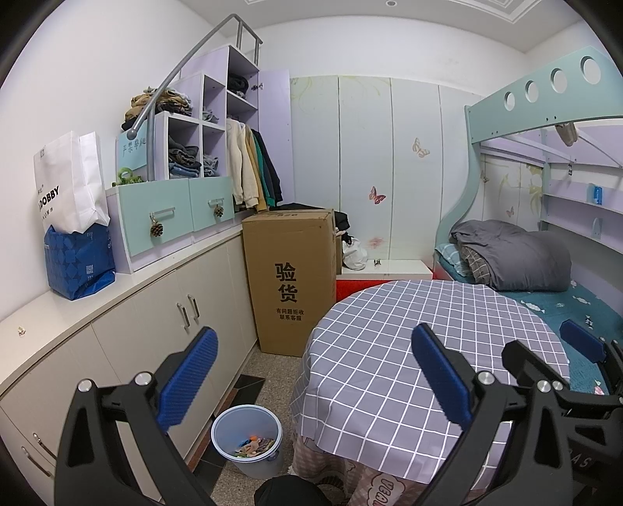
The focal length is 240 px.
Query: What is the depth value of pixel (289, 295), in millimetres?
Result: about 1246 mm
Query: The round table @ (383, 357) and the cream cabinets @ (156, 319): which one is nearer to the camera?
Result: the round table
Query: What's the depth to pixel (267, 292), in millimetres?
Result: about 1262 mm
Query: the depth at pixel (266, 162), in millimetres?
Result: about 1412 mm
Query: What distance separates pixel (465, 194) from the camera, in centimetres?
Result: about 153 cm
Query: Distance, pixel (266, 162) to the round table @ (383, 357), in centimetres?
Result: about 137 cm
